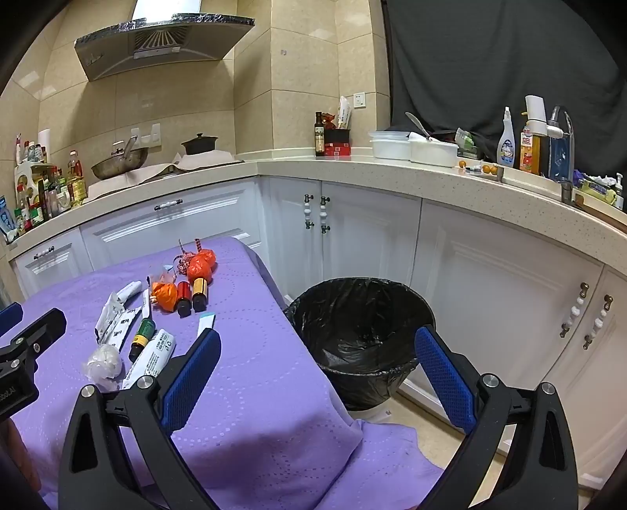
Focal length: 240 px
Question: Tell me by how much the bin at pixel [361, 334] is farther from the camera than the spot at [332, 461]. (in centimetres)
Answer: That's about 35.6 cm.

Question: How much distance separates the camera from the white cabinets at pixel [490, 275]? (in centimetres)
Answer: 40.0 cm.

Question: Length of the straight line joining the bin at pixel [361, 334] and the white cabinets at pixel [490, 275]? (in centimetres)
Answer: They're about 33.7 cm apart.

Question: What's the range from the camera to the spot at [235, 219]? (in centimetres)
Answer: I'd estimate 100.4 cm.

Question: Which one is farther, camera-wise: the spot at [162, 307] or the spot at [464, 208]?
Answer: Looks like the spot at [464, 208].

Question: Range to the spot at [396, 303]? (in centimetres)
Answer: Maybe 51.3 cm.

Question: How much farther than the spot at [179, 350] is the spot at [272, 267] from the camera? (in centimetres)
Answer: Something like 94.9 cm.

